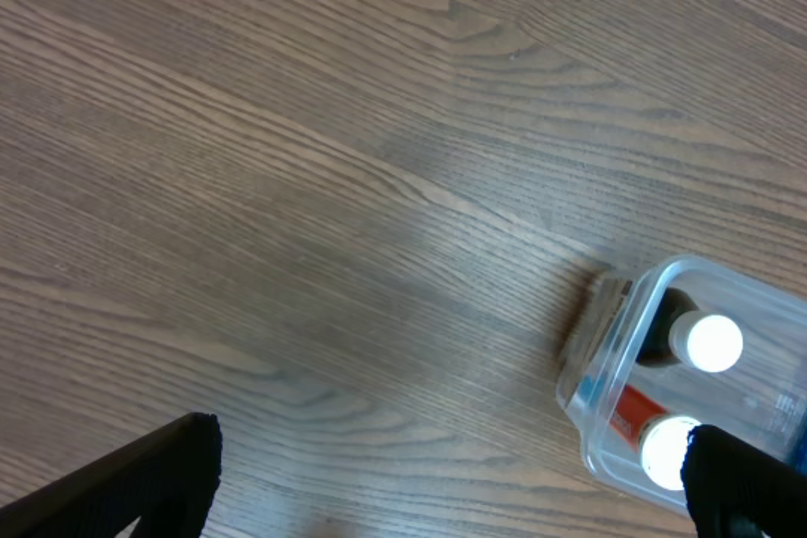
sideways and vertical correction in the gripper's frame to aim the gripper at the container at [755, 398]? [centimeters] Right by 24 centimetres / down by 18 centimetres.
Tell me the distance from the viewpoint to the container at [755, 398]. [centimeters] Approx. 37 centimetres.
